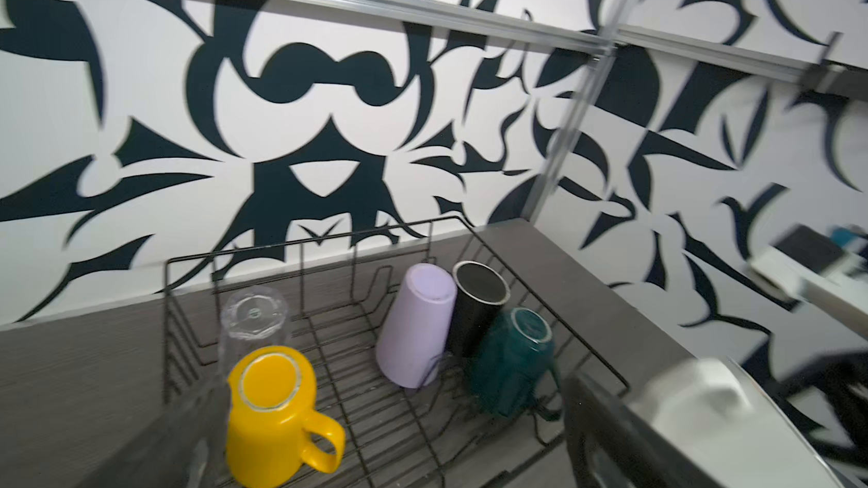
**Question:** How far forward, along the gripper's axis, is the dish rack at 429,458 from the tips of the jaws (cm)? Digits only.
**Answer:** 16.3

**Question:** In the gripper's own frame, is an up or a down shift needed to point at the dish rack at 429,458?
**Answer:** down

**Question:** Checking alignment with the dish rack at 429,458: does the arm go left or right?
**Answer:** right

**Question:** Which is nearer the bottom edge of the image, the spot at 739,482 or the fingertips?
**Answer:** the spot at 739,482

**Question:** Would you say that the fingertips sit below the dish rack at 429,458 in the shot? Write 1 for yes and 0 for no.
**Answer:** 0

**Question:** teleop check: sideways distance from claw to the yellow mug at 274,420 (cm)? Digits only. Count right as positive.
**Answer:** -9.3

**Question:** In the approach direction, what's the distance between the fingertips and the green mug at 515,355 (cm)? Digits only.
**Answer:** 20.6

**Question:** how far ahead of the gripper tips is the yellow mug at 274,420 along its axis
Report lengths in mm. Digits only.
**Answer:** 112

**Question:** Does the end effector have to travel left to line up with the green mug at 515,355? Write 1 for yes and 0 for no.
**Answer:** 0

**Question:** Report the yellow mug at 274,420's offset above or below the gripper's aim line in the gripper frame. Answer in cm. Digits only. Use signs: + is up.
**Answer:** -18.8

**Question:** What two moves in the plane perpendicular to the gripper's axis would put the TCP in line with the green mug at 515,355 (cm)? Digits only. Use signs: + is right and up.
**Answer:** (14.0, -23.1)

